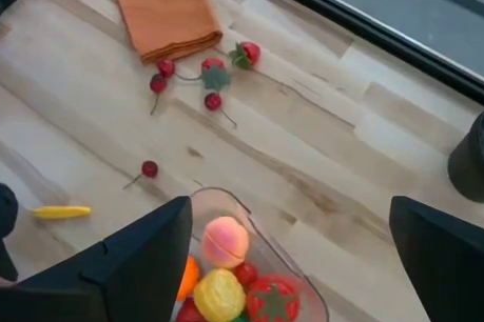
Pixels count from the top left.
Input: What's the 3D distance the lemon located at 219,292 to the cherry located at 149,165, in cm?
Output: 17.2 centimetres.
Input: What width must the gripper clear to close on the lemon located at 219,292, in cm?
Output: 5.0 centimetres.
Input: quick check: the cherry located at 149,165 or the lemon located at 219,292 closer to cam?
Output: The lemon.
